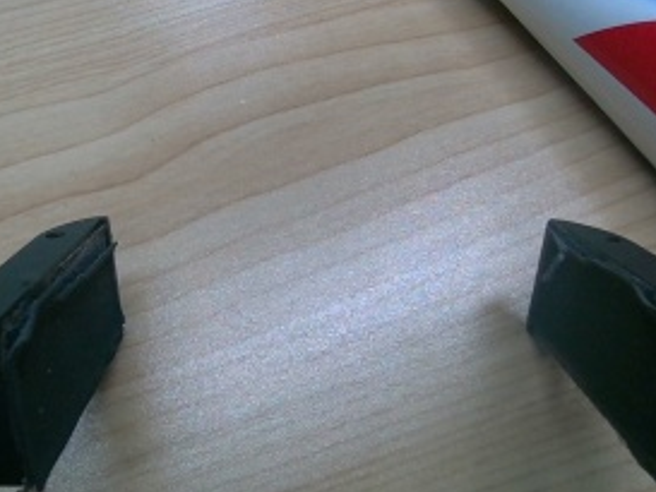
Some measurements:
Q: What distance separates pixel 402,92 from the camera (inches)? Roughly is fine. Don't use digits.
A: five inches
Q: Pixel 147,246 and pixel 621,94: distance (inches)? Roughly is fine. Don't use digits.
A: four inches
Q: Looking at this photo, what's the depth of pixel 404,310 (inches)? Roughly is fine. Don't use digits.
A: four inches
